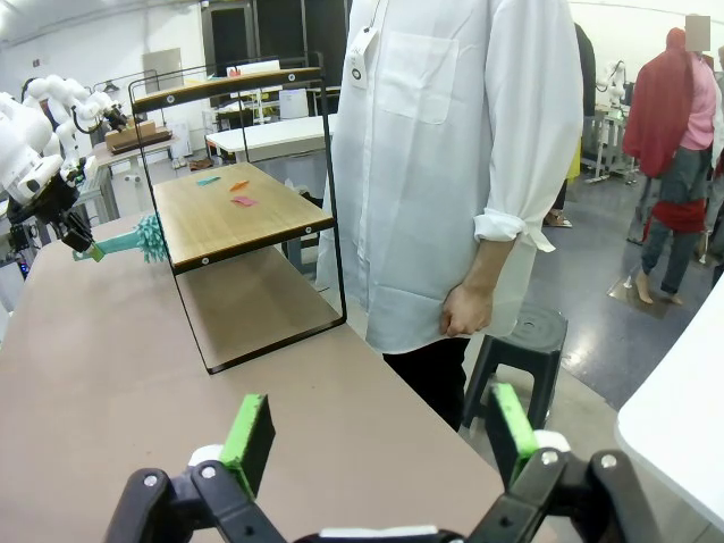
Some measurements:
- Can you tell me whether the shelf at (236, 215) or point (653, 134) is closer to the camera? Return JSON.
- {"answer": "shelf at (236, 215)"}
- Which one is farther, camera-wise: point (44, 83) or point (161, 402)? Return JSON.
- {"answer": "point (44, 83)"}
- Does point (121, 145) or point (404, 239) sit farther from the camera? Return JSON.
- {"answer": "point (121, 145)"}
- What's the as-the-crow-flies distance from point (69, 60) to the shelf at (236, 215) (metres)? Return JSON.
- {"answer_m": 6.155}
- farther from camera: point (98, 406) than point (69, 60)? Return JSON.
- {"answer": false}
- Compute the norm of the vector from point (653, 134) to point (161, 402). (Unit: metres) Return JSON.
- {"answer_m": 2.139}
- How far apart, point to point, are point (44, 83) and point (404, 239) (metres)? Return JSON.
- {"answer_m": 2.315}
